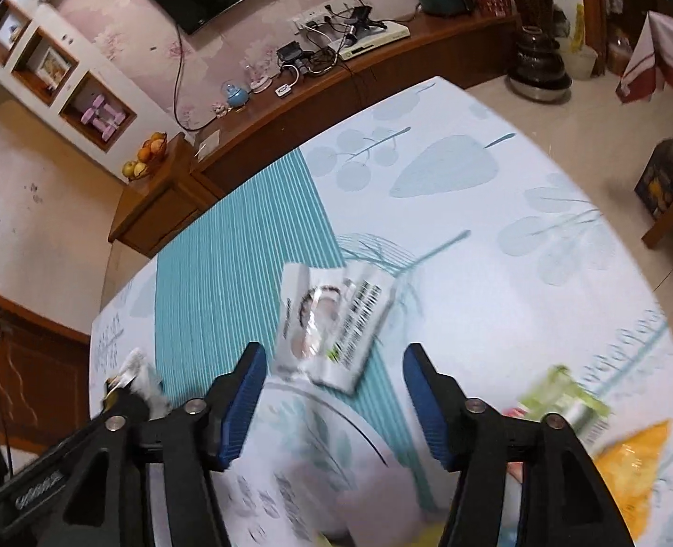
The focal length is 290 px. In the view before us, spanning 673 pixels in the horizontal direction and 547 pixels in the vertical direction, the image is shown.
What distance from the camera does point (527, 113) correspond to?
3.445 ft

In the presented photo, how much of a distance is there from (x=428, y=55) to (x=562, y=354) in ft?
4.885

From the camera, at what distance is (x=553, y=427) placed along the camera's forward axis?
0.057m

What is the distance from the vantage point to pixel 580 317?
0.413 ft

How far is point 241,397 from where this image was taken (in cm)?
8.4

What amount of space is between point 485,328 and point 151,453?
0.168 m

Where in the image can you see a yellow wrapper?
(632,469)

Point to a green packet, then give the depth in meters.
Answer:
(566,403), 0.111 meters

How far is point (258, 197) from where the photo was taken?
27.8cm

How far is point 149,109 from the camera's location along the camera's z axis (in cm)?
117.8

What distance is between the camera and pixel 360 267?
0.649ft

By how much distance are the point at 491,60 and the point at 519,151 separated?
1.640m

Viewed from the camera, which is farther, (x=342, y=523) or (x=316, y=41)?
(x=316, y=41)

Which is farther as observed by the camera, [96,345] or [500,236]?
[96,345]

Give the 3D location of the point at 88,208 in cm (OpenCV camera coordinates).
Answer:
(-246.8, -65.3, 205.2)

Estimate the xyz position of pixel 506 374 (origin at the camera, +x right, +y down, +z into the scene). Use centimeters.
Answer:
(9.5, 5.6, 13.5)

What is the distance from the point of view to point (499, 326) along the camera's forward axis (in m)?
0.147

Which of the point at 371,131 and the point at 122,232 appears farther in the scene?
the point at 122,232

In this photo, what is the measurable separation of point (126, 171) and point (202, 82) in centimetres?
64.9
